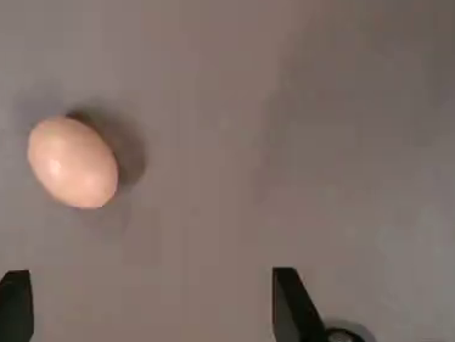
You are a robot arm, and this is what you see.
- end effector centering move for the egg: left 5.1 cm, then up 1.5 cm
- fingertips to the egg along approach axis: 10.3 cm
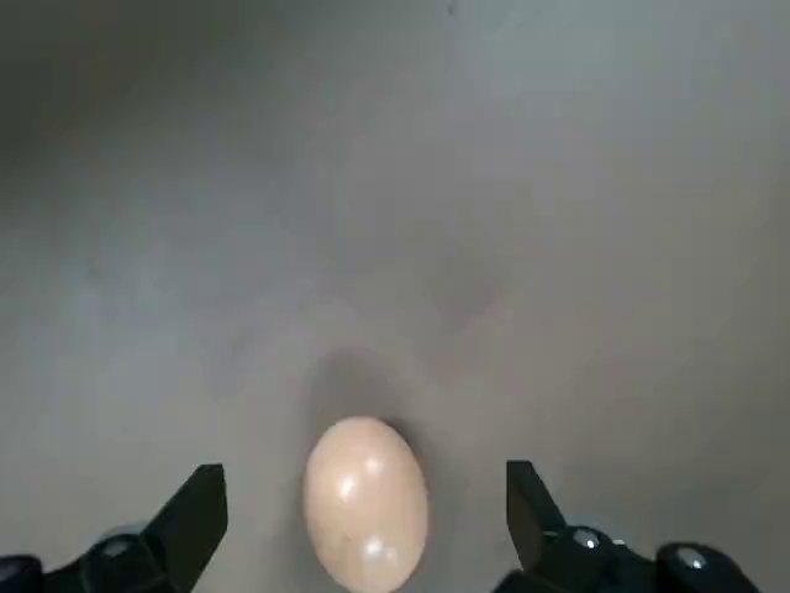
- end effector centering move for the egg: left 0.1 cm, then down 0.2 cm
